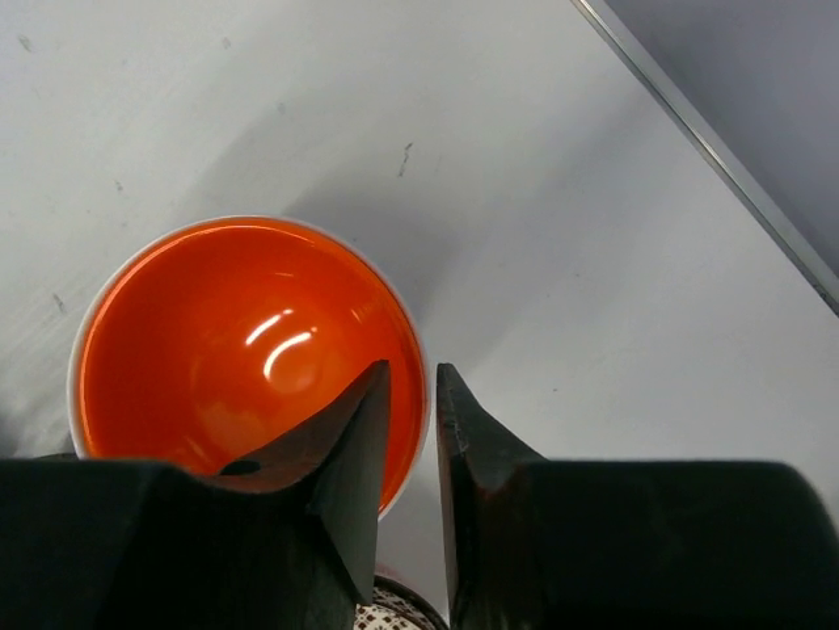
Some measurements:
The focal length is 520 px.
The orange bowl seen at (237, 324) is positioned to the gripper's left.
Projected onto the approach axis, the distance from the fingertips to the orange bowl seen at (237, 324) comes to 4.0 centimeters.
